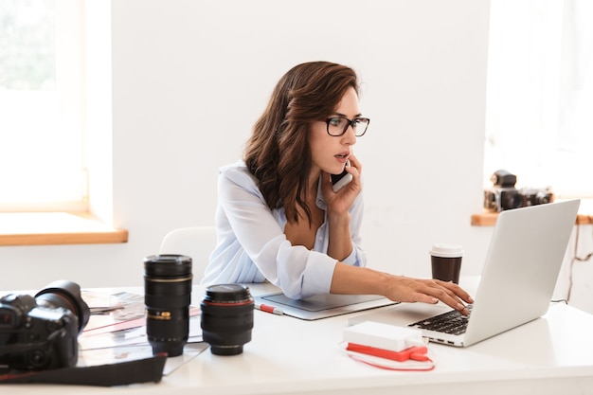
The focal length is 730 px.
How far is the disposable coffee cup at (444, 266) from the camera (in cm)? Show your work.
Edge pixels: (446, 245), (446, 281)
Real span across the view ~ 9.0 cm
Span in the image = 281 - 245 = 36 px
Depth = focal length * real span / span in the image = 730 * 9.0 / 36 = 182.5 cm
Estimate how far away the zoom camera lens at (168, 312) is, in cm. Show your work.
Edge pixels: (168, 254), (168, 356)
Real span across the view ~ 16.7 cm
Span in the image = 356 - 254 = 102 px
Depth = focal length * real span / span in the image = 730 * 16.7 / 102 = 119.5 cm
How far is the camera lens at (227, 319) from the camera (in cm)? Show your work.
Edge pixels: (227, 284), (227, 355)
Real span across the view ~ 12.0 cm
Span in the image = 355 - 284 = 71 px
Depth = focal length * real span / span in the image = 730 * 12.0 / 71 = 123.4 cm
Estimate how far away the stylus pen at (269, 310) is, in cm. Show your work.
Edge pixels: (254, 305), (283, 313)
Real span across the view ~ 6.4 cm
Span in the image = sqrt((283 - 254)**2 + (313 - 305)**2) = 30 px
Depth = focal length * real span / span in the image = 730 * 6.4 / 30 = 155.7 cm
